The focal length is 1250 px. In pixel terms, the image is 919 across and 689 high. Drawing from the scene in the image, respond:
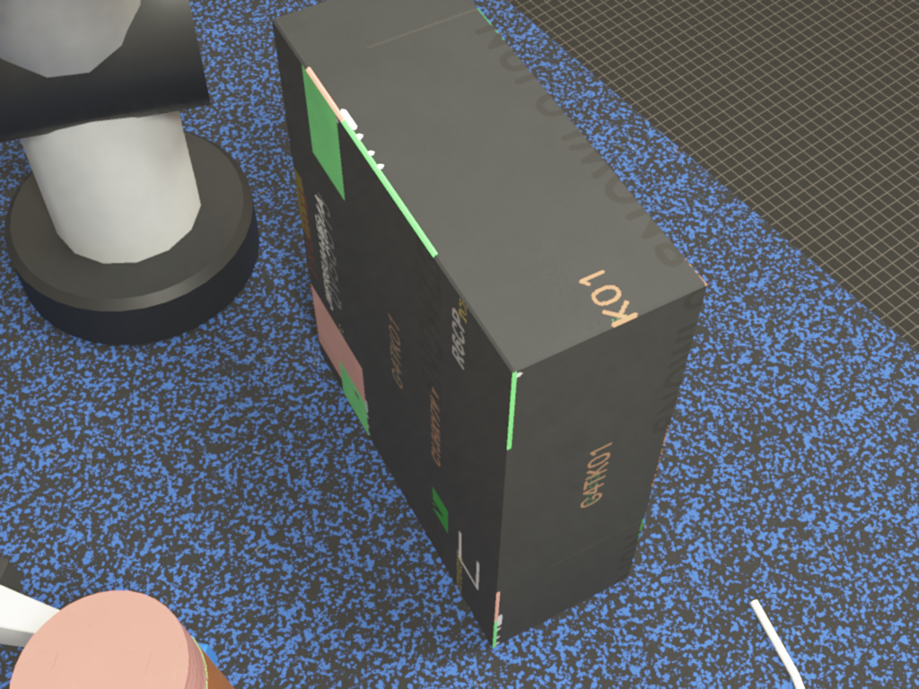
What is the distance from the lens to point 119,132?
52.3 centimetres

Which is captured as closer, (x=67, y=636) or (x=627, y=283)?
(x=67, y=636)

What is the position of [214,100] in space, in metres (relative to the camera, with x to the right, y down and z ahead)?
(-0.136, -0.136, 0.698)

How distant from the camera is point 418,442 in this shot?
0.487 metres

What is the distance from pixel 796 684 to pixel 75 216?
0.368 m

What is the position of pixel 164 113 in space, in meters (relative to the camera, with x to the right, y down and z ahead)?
(-0.127, -0.099, 0.540)

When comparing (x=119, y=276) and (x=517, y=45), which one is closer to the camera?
(x=119, y=276)

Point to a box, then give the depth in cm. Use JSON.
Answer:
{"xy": [484, 298], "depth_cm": 36.3}

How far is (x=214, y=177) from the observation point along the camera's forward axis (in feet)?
2.025

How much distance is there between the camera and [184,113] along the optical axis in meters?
0.692

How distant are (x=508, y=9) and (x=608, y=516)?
382mm

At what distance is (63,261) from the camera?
0.586m

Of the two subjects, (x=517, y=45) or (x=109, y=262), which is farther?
(x=517, y=45)

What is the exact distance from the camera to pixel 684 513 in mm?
551

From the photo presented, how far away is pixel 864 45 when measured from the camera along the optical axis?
2.105 meters

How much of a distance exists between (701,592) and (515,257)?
0.222 meters

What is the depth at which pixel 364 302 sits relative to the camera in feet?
1.560

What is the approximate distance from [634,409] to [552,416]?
39 mm
